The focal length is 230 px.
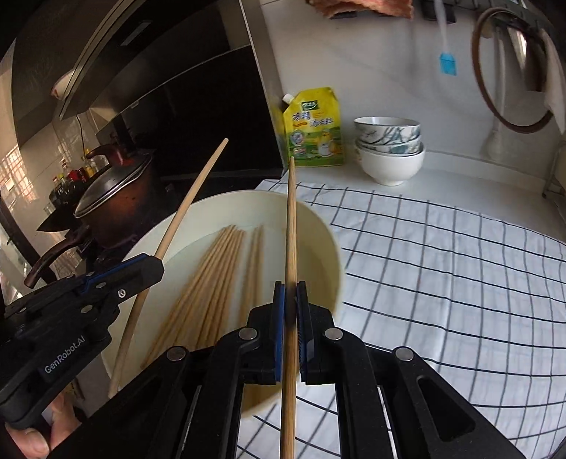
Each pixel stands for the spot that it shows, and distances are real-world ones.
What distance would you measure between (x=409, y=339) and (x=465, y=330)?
0.233ft

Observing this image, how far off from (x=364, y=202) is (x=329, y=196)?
2.41 inches

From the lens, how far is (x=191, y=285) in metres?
0.265

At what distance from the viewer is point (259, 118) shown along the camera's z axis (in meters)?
0.422

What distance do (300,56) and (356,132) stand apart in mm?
213

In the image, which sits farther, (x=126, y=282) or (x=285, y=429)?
(x=126, y=282)

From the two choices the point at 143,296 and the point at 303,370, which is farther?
the point at 143,296

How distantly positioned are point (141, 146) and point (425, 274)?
2.731 ft

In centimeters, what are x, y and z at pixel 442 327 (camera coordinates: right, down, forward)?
(16.9, 10.3, 17.9)

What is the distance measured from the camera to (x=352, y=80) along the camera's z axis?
1.202ft

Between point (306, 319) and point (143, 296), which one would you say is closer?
point (306, 319)

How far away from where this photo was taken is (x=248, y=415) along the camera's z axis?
10.6cm

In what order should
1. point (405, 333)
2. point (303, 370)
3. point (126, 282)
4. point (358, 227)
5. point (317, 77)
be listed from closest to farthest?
point (303, 370) < point (126, 282) < point (405, 333) < point (358, 227) < point (317, 77)

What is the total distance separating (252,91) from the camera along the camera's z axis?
38.3 cm

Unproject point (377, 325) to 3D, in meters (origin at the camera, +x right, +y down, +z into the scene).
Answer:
(0.099, 0.100, 0.208)

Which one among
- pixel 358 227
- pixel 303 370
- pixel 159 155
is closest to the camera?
pixel 303 370

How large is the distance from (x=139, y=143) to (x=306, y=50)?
1.949ft

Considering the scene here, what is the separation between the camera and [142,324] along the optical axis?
0.783ft

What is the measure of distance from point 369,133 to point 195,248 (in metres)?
0.322

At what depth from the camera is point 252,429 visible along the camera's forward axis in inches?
5.90

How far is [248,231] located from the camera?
0.325 m

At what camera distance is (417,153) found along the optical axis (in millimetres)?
310

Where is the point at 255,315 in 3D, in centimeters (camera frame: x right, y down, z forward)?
(-1.2, 3.6, 9.1)
